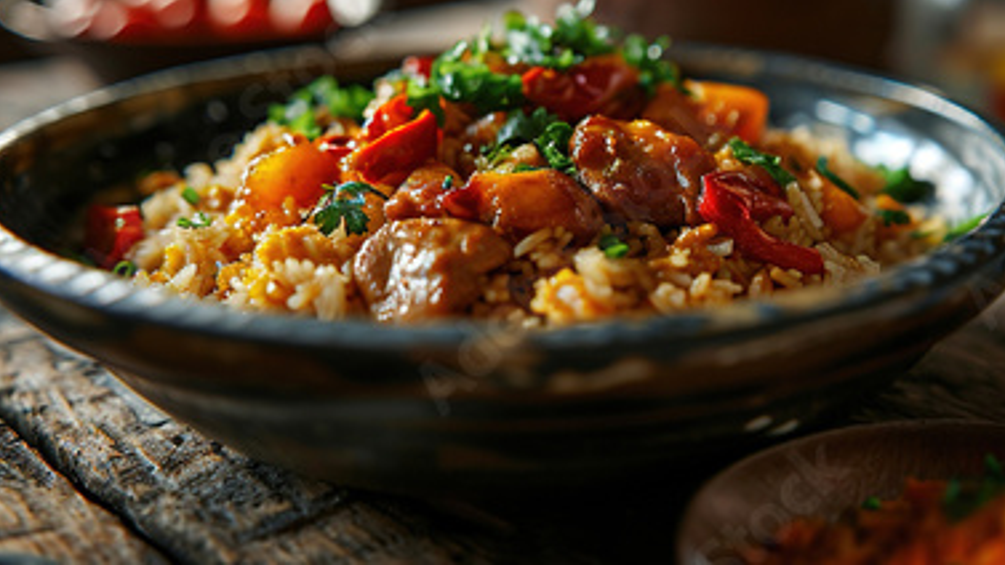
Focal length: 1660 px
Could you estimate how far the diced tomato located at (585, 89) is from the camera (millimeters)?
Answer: About 385 millimeters
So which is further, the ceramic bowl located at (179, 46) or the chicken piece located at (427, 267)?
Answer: The ceramic bowl
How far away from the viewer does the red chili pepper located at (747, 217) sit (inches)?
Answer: About 13.7 inches
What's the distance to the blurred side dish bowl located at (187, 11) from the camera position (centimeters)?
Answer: About 63.4 centimeters
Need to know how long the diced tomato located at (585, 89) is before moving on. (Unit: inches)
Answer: About 1.1 inches
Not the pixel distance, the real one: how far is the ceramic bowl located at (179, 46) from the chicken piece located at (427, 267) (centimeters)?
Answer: About 28.5 centimeters
